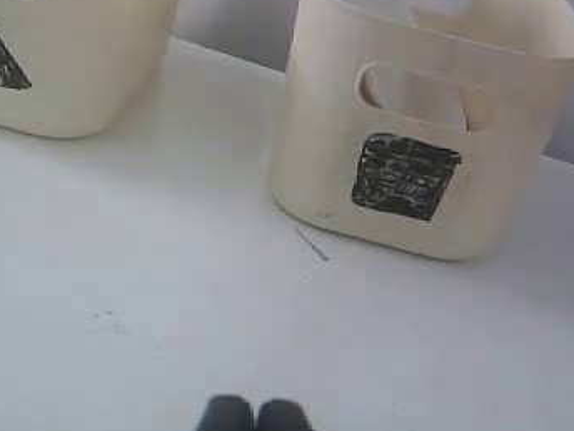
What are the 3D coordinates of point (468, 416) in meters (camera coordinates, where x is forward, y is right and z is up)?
(0.410, 0.089, -0.100)

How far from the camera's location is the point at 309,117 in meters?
0.491

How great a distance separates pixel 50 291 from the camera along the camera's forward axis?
1.392 feet

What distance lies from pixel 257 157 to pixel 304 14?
0.152 metres

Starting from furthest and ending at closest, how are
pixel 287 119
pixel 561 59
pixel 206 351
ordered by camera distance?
1. pixel 287 119
2. pixel 561 59
3. pixel 206 351

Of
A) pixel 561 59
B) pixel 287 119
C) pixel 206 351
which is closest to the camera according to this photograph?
pixel 206 351

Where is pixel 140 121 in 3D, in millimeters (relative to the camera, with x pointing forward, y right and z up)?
(613, -109, 71)

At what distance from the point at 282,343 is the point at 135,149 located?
0.212 meters

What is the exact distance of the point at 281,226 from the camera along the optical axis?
20.80 inches

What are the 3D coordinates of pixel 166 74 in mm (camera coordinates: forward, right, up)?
(697, -103, 120)

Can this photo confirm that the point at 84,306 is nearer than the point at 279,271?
Yes

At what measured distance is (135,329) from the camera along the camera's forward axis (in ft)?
1.354

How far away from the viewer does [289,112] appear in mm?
505

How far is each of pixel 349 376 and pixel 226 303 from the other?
79 millimetres

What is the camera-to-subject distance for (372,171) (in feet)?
1.626

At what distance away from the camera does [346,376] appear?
0.416 m

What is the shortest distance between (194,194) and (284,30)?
30.1 centimetres

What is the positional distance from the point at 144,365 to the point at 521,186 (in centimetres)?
26.0

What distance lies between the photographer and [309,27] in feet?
1.537

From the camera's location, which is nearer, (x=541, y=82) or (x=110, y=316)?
(x=110, y=316)

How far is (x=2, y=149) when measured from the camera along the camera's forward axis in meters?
0.536

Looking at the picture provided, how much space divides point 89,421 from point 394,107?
24.7cm

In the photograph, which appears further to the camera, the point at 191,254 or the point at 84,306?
the point at 191,254
